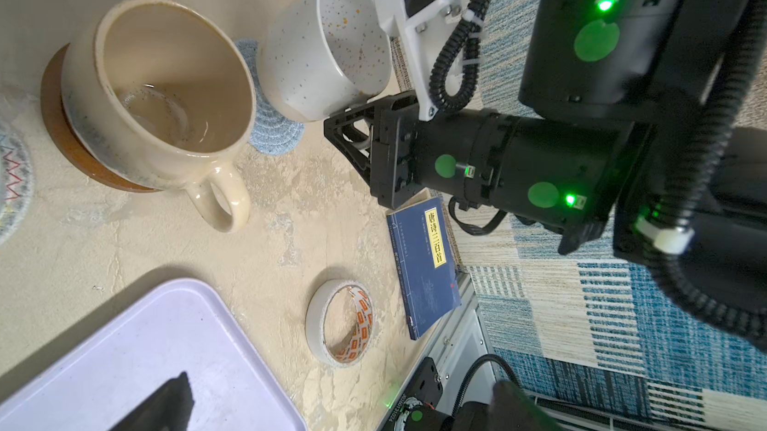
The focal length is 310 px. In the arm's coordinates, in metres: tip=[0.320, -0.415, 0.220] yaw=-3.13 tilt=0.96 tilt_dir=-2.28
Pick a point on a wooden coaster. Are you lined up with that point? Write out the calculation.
Wooden coaster: at (58, 126)
Spot straight below the gripper: (154, 332)
Error right in the image: about -0.072 m
Error up in the image: about 0.127 m
Image right, in the arm's axes = (cos(yaw), sin(yaw)) = (cos(-3.13), sin(-3.13)) = (-1.000, -0.012)
Image up, in the arm's axes = (-sin(yaw), cos(yaw)) = (0.012, -1.000)
Move = error right * image right + error up * image up = -0.072 * (-1.000, -0.012) + 0.127 * (0.012, -1.000) = (0.074, -0.126) m
New position = tip + move = (0.320, -0.415) + (0.074, -0.126) = (0.394, -0.541) m
Length of the move = sqrt(0.074^2 + (-0.126)^2) = 0.146 m
Lined up (within 0.02 m)? 0.146 >= 0.02, so no
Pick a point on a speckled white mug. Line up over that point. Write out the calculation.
Speckled white mug: at (324, 65)
Spot straight below the gripper: (154, 332)
Error right in the image: about 0.058 m
Error up in the image: about 0.176 m
Image right, in the arm's axes = (cos(yaw), sin(yaw)) = (cos(-3.13), sin(-3.13)) = (-1.000, -0.012)
Image up, in the arm's axes = (-sin(yaw), cos(yaw)) = (0.012, -1.000)
Move = error right * image right + error up * image up = 0.058 * (-1.000, -0.012) + 0.176 * (0.012, -1.000) = (-0.056, -0.177) m
New position = tip + move = (0.320, -0.415) + (-0.056, -0.177) = (0.264, -0.592) m
Length of the move = sqrt((-0.056)^2 + (-0.177)^2) = 0.186 m
Already lined up (within 0.02 m)? 0.186 >= 0.02, so no
